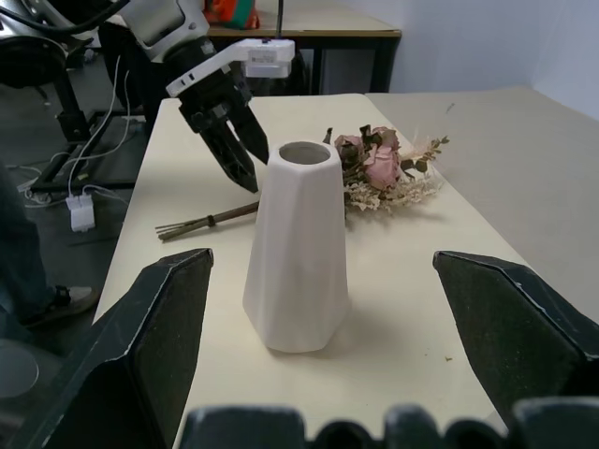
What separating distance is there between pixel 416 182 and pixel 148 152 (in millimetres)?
364

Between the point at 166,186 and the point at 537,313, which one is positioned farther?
the point at 166,186

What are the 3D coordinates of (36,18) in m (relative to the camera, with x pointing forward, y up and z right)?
(0.302, 0.169, -0.212)

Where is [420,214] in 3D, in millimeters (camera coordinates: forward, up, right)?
(418, 10, 143)

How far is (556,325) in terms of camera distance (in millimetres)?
62

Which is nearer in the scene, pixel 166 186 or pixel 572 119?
pixel 166 186

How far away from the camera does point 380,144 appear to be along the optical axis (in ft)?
1.309

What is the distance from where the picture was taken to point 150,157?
0.504 m

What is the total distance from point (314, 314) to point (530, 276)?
180mm

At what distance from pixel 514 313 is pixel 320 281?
0.163 m

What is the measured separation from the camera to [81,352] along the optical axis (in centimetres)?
5.7

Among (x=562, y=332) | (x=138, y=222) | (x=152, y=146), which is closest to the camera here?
(x=562, y=332)

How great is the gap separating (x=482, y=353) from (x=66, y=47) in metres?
0.394

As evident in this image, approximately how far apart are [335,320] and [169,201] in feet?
0.806

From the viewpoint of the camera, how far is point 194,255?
0.089 metres

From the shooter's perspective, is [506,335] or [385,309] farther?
[385,309]

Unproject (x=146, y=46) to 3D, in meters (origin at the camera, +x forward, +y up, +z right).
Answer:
(0.314, 0.152, -0.127)

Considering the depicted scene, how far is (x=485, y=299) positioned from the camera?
0.080 metres

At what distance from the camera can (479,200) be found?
1.467ft

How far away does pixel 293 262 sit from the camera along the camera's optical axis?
0.221 metres

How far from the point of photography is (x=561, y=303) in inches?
2.60

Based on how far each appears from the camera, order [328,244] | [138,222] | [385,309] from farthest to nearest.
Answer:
[138,222]
[385,309]
[328,244]

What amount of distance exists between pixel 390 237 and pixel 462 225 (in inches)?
3.53
